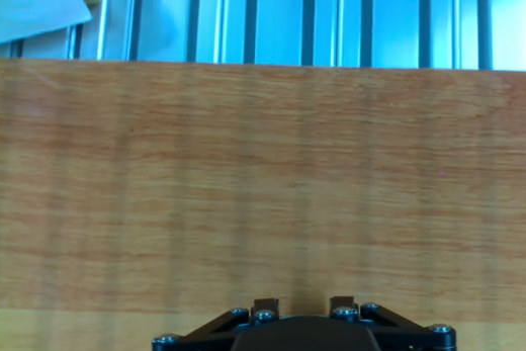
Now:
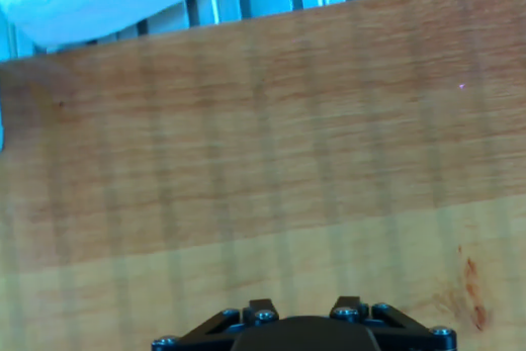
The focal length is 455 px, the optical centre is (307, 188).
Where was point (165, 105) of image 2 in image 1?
[16, 138]
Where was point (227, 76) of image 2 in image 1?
[92, 119]
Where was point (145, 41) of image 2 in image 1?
[14, 64]
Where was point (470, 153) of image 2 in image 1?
[343, 259]
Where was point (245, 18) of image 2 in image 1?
[130, 59]
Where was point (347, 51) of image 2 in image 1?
[231, 117]
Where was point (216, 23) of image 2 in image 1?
[98, 59]
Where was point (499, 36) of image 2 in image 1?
[400, 135]
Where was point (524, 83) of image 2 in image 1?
[418, 192]
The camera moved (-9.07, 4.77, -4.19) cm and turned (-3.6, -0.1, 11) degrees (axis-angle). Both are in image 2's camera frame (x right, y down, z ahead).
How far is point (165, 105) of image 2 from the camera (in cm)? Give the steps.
Match in image 1: (16, 138)
Lens distortion: small
With the camera's turn undone = (16, 138) rotated by (3.6, 0.1, -11) degrees = (9, 166)
Parallax in x = 9 − 165 = -156 px
Pixels from centre = 9 − 307 = -298 px
Depth = (focal length × move right − pixels from centre × move ahead) / parallax = (455 × (-9.07) − (-298) × (-4.19)) / (-156) = (-4126.85 − 1248.62) / (-156) = -5375.47 / (-156) = 34.5 cm
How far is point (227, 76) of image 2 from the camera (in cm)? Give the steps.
Match in image 1: (92, 119)
Lens distortion: small
With the camera's turn undone = (92, 119) rotated by (3.6, 0.1, -11) degrees = (79, 132)
Parallax in x = 79 − 227 = -148 px
Pixels from centre = 79 − 307 = -228 px
Depth = (focal length × move right − pixels from centre × move ahead) / parallax = (455 × (-9.07) − (-228) × (-4.19)) / (-148) = (-4126.85 − 955.32) / (-148) = -5082.17 / (-148) = 34.3 cm
